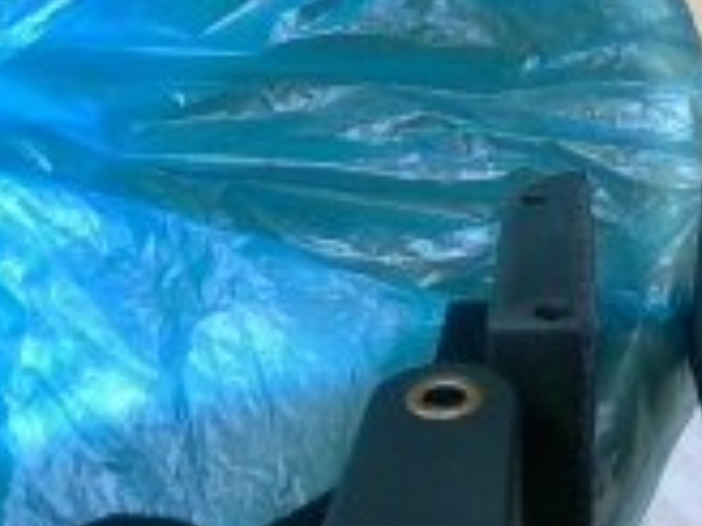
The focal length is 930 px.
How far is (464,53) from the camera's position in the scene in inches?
6.32

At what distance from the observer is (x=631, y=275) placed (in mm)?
104

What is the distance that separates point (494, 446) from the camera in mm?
64

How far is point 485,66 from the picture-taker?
158 mm

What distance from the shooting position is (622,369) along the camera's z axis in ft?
0.31

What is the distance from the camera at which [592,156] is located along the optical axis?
5.31 inches

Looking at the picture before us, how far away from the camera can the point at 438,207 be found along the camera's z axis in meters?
0.14

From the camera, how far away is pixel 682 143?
129 mm

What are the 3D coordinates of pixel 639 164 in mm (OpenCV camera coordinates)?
(41, -14, 127)

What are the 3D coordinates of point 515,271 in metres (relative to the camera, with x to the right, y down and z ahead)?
(0.015, 0.001, 0.082)

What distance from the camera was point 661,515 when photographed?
0.28 metres

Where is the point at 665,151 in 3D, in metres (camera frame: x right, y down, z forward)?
(0.045, -0.016, 0.128)
